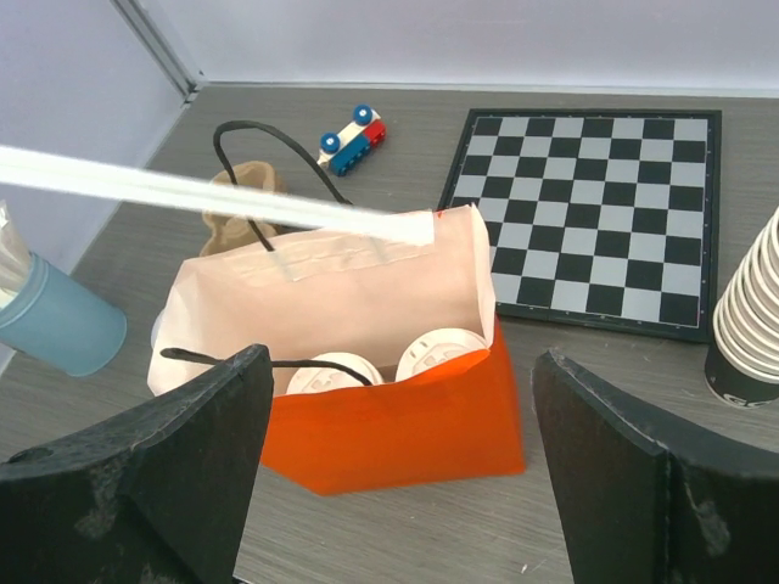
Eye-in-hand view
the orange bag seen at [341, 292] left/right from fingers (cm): left 5
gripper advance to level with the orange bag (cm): 20
